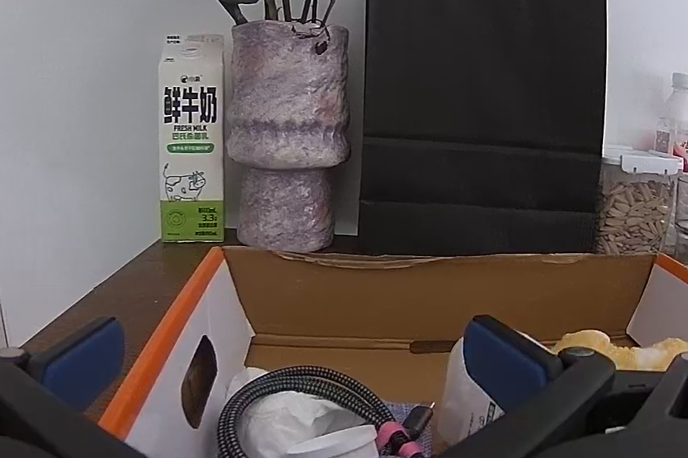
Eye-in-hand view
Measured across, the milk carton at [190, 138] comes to 3 in.
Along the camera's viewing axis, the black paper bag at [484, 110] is 20 in out.
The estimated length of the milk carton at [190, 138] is 9 in.
